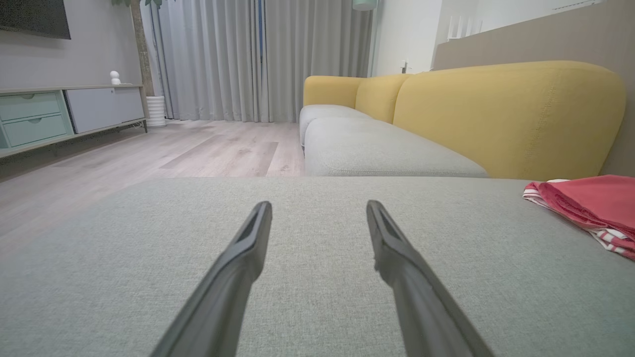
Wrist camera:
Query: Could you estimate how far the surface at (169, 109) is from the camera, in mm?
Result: 3522 mm
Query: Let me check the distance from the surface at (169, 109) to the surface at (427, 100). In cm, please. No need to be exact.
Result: 364 cm
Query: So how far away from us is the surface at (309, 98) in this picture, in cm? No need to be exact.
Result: 278 cm
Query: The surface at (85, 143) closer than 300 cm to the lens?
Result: yes
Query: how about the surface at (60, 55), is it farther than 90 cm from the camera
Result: yes
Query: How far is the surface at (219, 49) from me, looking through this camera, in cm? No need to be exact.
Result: 328 cm
